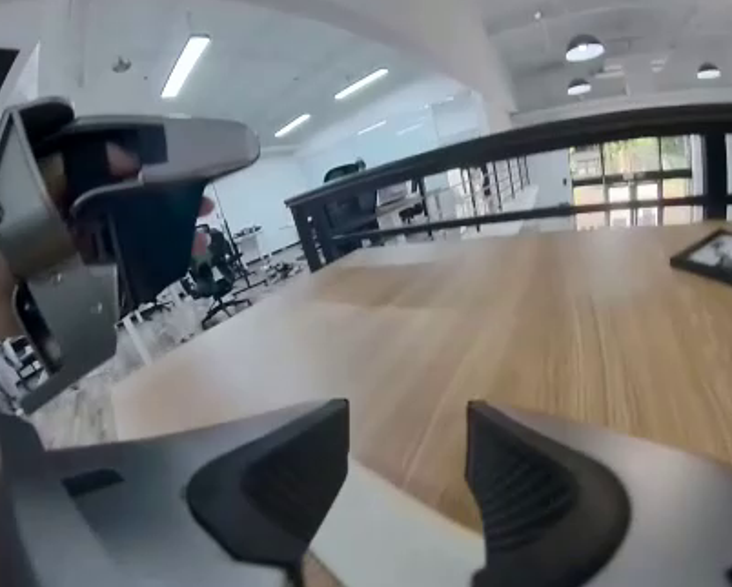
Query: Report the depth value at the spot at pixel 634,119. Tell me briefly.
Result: Around 15.2 in.
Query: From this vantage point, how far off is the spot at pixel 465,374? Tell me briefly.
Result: Looks like 9.9 in.
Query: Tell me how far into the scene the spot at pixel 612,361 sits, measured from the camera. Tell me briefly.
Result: About 7.4 in.
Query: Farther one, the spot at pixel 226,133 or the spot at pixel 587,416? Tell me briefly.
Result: The more distant is the spot at pixel 587,416.
